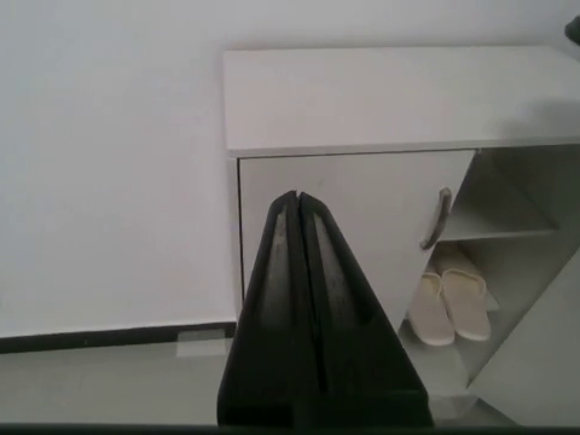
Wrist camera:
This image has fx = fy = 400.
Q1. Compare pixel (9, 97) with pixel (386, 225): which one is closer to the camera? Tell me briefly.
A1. Pixel (386, 225), by the look of it.

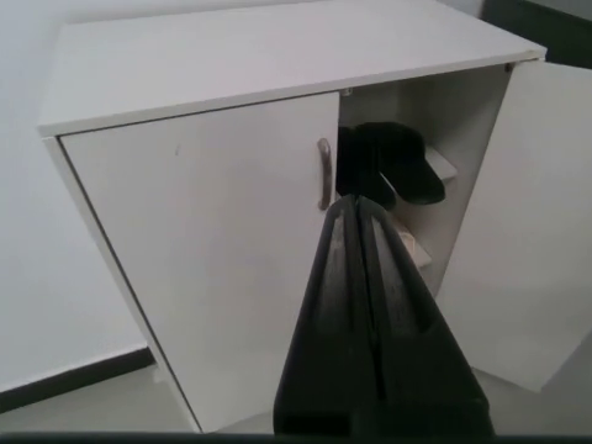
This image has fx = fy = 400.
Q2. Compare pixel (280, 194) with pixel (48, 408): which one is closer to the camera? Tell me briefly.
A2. Pixel (280, 194), by the look of it.

